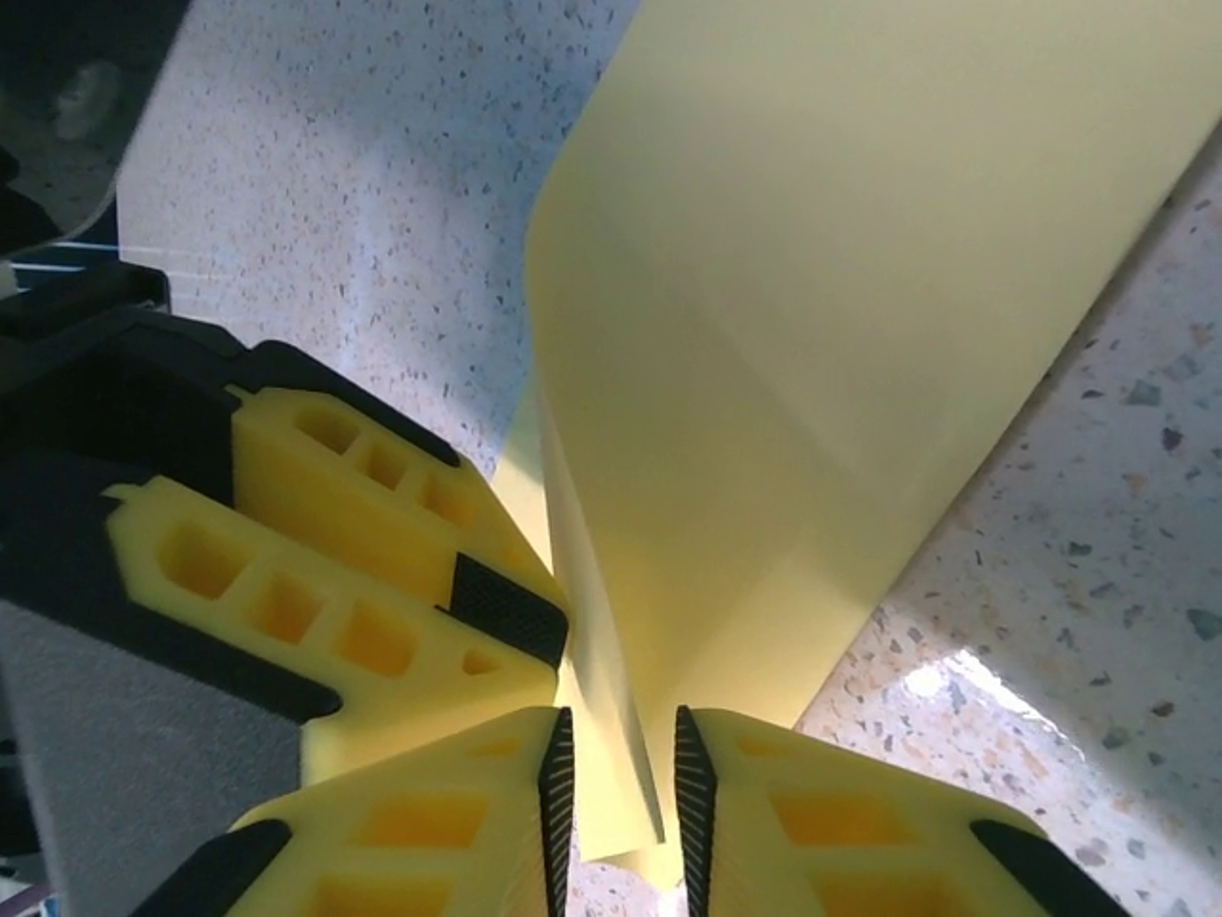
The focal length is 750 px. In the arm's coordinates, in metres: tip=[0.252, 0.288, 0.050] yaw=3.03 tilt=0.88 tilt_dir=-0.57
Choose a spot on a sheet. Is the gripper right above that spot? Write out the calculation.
Sheet: at (860, 287)
Going straight down, the gripper lands at: (819, 655)
Error right in the image ~ 0.006 m
Error up in the image ~ 0.058 m
Image right, in the arm's axes = (cos(yaw), sin(yaw)) = (cos(3.03), sin(3.03)) = (-0.994, 0.111)
Image up, in the arm's axes = (-sin(yaw), cos(yaw)) = (-0.111, -0.994)
Move = error right * image right + error up * image up = 0.006 * (-0.994, 0.111) + 0.058 * (-0.111, -0.994) = (-0.012, -0.057) m
Target = tip + move = (0.252, 0.288) + (-0.012, -0.057) = (0.240, 0.231) m
Distance to move = sqrt((-0.012)**2 + (-0.057)**2) = 0.058 m
Lined up (within 0.02 m)? 0.058 >= 0.02, so no
